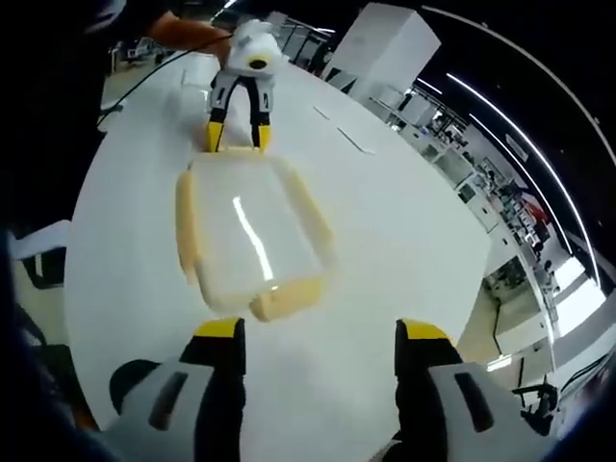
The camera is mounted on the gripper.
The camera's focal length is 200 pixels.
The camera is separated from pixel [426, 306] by 24.1 centimetres.
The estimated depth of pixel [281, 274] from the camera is 18.1 centimetres.
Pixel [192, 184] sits 17.8 centimetres from the camera.
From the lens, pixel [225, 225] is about 18.5 centimetres away.
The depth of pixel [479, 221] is 164.9 centimetres.
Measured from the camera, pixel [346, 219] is 27.5 centimetres away.
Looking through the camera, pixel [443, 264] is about 33.0 centimetres away.
